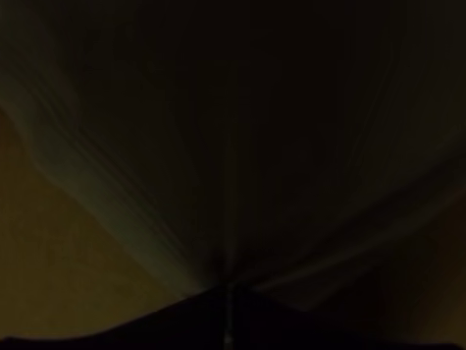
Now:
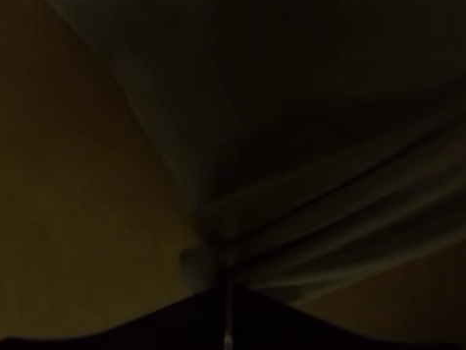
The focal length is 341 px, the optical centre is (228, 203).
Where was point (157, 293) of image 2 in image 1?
out of view
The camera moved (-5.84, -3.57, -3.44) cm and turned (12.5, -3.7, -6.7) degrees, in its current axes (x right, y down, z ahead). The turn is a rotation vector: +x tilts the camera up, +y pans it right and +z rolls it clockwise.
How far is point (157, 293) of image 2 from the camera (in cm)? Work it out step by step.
In image 1: out of view, so can't triangulate
Depth ~ 13.2 cm
